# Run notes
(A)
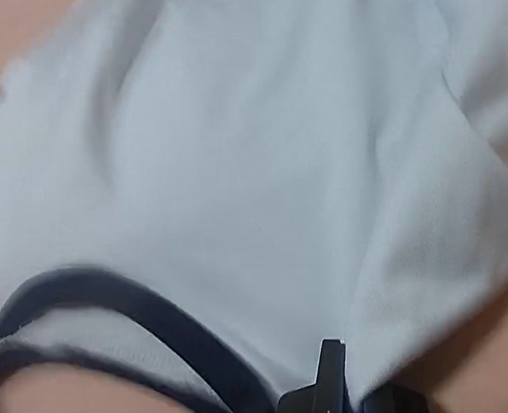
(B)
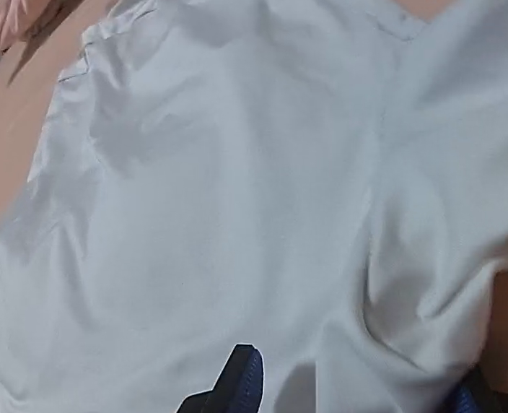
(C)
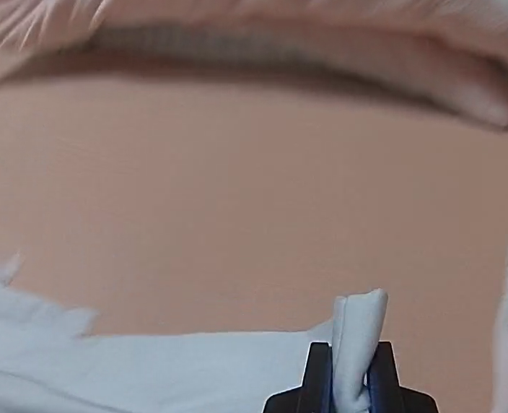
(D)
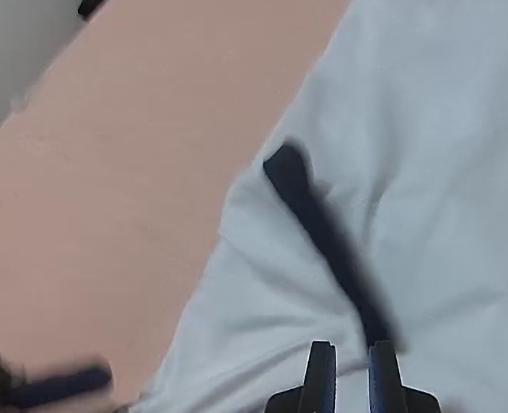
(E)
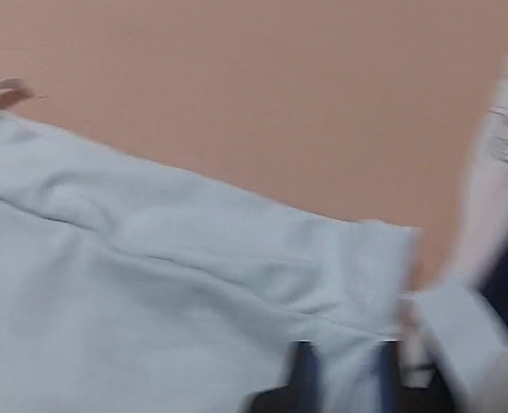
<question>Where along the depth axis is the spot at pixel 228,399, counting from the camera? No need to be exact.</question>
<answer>0.11 meters</answer>
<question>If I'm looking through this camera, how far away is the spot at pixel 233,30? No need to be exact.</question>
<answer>0.18 meters</answer>
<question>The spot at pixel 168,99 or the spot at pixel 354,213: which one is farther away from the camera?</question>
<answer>the spot at pixel 168,99</answer>
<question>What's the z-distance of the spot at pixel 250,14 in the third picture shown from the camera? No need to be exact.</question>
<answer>0.44 meters</answer>
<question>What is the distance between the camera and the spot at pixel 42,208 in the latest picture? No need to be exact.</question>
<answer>0.13 meters</answer>
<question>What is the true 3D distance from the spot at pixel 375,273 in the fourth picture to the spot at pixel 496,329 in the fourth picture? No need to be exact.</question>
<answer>0.06 meters</answer>
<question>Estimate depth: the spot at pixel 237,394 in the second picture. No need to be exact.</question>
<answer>0.10 meters</answer>
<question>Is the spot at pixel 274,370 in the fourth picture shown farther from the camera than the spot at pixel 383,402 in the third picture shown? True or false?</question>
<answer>true</answer>
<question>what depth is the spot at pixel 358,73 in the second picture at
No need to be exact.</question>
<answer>0.18 meters</answer>
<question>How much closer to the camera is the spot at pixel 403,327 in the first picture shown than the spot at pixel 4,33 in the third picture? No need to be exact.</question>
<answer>0.48 meters</answer>
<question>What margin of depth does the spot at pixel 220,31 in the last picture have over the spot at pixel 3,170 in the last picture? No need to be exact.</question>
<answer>0.04 meters</answer>
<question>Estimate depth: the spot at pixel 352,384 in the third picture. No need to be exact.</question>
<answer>0.11 meters</answer>
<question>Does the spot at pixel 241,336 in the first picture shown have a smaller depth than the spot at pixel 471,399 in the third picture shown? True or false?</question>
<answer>true</answer>
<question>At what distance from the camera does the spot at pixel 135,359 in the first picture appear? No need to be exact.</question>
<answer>0.14 meters</answer>
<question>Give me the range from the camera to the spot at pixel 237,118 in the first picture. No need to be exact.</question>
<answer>0.17 meters</answer>
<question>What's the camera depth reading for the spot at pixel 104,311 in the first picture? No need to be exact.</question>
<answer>0.15 meters</answer>
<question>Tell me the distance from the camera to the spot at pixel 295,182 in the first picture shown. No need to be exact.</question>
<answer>0.14 meters</answer>
